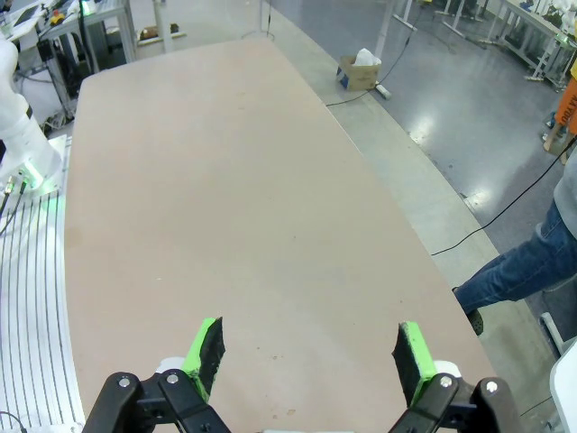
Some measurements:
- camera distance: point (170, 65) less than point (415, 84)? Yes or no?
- yes
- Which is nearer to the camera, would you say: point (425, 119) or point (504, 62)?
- Point (425, 119) is closest.
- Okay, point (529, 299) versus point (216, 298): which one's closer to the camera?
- The closer one is point (216, 298).
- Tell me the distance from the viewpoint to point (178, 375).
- Approximately 0.09 metres.
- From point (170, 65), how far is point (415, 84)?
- They're about 2.46 metres apart.
